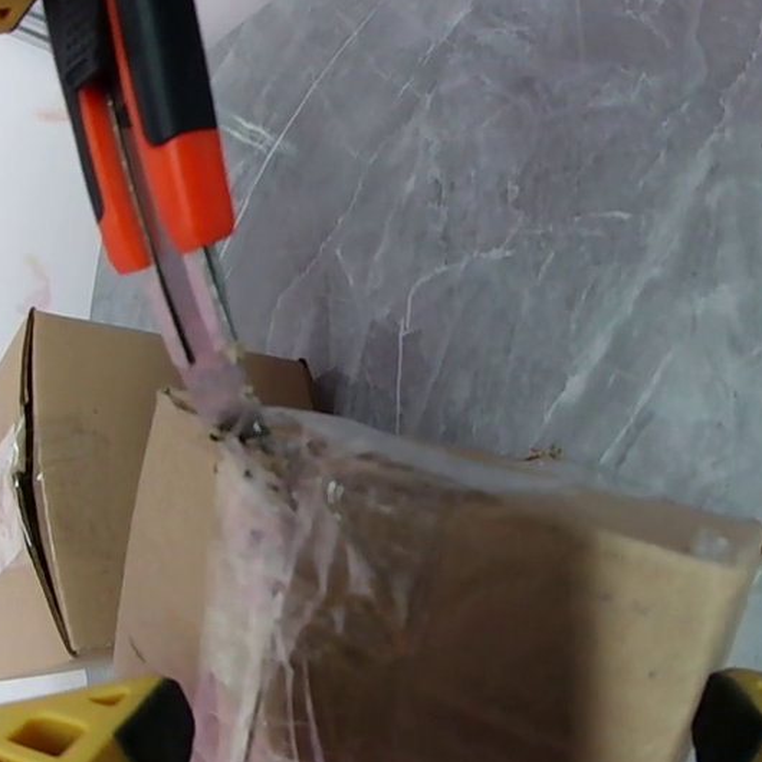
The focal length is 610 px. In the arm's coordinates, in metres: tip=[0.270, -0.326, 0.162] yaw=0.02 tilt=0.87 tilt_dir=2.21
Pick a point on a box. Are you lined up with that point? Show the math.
Box: pixel (38, 486)
Going straight down, the gripper lands at: (674, 602)
Error right in the image ~ -0.160 m
Error up in the image ~ 0.038 m
Image right, in the arm's axes = (cos(yaw), sin(yaw)) = (cos(0.02), sin(0.02)) = (1.000, 0.020)
Image up, in the arm's axes = (-sin(yaw), cos(yaw)) = (-0.020, 1.000)
Move = error right * image right + error up * image up = -0.160 * (1.000, 0.020) + 0.038 * (-0.020, 1.000) = (-0.161, 0.035) m
New position = tip + move = (0.270, -0.326) + (-0.161, 0.035) = (0.109, -0.291) m
Length of the move = sqrt((-0.161)**2 + 0.035**2) = 0.165 m
Lined up (within 0.02 m)? 0.165 >= 0.02, so no
